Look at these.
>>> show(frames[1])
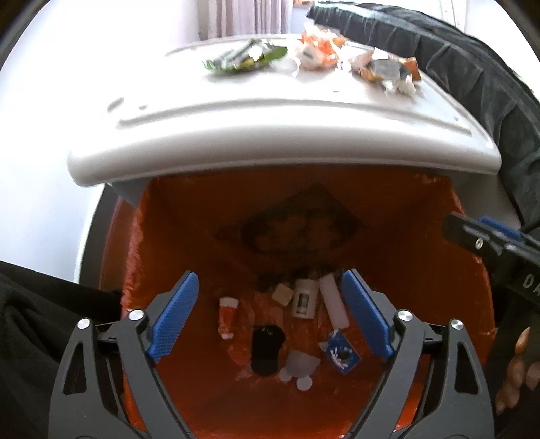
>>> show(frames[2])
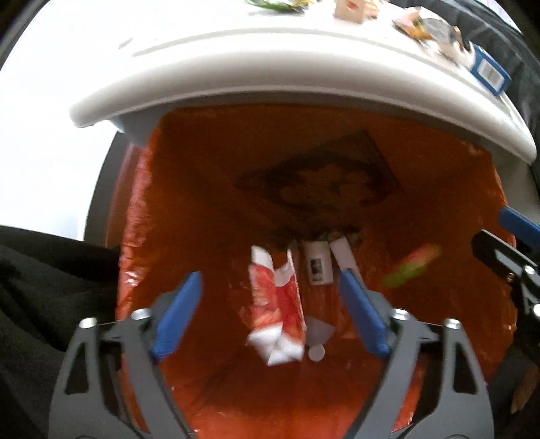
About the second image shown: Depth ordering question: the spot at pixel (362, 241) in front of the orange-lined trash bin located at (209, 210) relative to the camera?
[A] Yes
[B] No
[B]
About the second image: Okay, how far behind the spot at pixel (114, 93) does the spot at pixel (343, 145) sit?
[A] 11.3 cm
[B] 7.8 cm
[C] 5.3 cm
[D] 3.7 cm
[B]
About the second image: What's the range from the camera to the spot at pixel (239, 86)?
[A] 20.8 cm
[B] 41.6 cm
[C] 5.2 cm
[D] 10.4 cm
[D]
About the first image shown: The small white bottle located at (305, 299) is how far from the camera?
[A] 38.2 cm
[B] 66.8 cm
[A]
